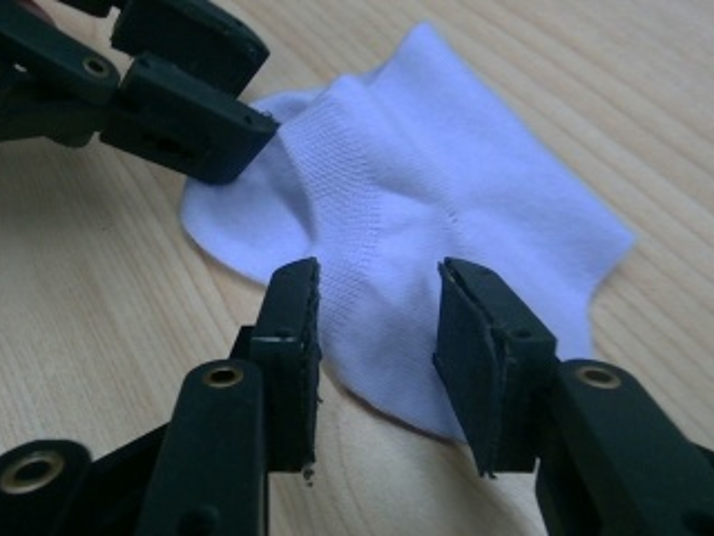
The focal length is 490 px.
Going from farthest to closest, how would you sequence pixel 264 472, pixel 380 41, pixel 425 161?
pixel 380 41 → pixel 425 161 → pixel 264 472

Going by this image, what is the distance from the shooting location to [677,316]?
12.2 centimetres

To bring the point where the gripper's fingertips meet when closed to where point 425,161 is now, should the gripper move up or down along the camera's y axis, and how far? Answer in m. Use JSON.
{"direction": "up", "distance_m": 0.033}

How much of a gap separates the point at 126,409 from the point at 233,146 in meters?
0.071

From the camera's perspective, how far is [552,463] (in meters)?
0.069

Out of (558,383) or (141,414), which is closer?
(558,383)

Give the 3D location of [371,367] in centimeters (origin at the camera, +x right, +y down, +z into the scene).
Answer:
(0.3, 2.3, 11.2)

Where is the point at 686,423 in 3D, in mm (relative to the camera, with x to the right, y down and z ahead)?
(73, 34, 110)

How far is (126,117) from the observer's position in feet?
0.366

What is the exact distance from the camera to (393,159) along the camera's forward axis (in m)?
0.121

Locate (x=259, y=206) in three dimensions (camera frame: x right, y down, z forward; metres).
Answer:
(-0.027, -0.017, 0.135)

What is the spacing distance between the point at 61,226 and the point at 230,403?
0.113m

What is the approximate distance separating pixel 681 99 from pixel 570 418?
0.139m

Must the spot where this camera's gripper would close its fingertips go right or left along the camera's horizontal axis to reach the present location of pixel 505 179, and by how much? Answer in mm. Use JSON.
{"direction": "right", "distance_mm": 33}

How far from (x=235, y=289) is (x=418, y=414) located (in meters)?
0.058

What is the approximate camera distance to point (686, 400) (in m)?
0.112

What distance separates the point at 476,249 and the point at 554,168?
0.031 meters

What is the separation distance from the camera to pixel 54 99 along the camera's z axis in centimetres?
9.8

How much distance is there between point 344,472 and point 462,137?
0.287ft

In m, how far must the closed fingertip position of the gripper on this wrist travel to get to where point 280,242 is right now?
0.034

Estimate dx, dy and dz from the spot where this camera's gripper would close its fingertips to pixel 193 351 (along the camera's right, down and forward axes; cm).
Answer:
(-4.6, 1.5, 0.9)

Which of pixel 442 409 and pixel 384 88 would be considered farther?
pixel 384 88

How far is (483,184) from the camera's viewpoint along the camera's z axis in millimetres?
123

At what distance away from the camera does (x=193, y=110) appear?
0.116m

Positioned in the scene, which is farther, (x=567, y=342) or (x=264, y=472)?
(x=567, y=342)

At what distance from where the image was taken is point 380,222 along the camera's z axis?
0.120m

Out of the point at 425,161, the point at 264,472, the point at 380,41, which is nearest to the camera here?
the point at 264,472
